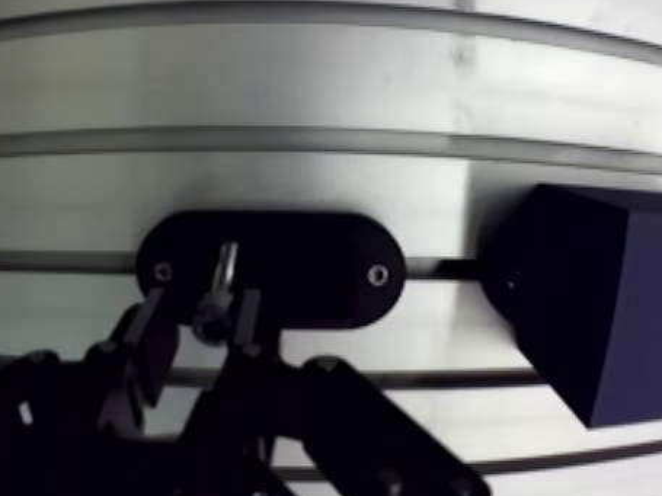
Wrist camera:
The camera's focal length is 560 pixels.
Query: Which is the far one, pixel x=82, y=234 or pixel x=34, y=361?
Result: Pixel x=82, y=234
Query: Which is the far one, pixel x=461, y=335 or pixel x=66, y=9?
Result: Pixel x=461, y=335
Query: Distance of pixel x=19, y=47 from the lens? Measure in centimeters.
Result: Around 19.2 centimetres
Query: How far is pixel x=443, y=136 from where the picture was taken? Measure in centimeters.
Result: Around 21.9 centimetres
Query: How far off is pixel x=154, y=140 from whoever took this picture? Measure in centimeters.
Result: Around 21.2 centimetres
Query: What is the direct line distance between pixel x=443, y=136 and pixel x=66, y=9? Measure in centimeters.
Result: Around 16.1 centimetres
